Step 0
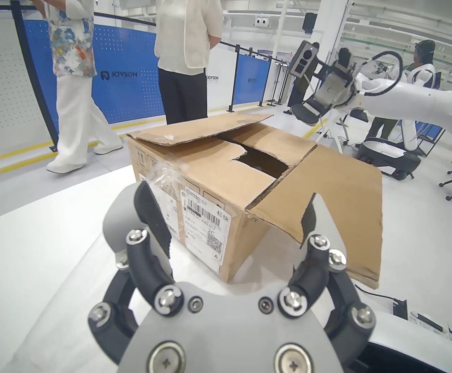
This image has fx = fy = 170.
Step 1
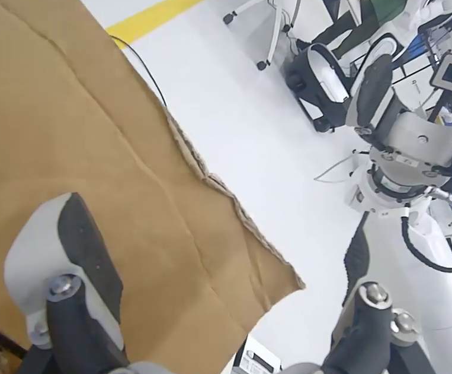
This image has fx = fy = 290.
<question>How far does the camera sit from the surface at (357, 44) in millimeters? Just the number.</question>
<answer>2417</answer>
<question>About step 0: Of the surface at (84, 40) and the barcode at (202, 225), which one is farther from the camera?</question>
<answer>surface at (84, 40)</answer>
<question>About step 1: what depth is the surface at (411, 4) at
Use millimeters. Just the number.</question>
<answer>1837</answer>
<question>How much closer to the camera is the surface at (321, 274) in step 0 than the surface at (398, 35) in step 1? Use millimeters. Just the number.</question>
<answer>1974</answer>
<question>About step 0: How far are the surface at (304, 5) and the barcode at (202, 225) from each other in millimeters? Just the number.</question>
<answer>6990</answer>
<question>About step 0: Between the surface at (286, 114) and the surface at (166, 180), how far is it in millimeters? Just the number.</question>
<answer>4809</answer>
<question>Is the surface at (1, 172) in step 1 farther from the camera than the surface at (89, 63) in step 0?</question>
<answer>No.</answer>
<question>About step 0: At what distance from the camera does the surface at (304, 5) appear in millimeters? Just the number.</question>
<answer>4370</answer>
